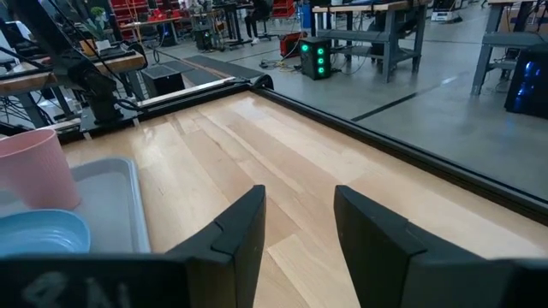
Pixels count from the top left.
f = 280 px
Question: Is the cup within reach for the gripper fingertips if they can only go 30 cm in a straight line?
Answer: no

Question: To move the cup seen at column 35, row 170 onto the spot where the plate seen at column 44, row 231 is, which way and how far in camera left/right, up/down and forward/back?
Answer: 1.4 cm right / 7.5 cm down / 0.3 cm back

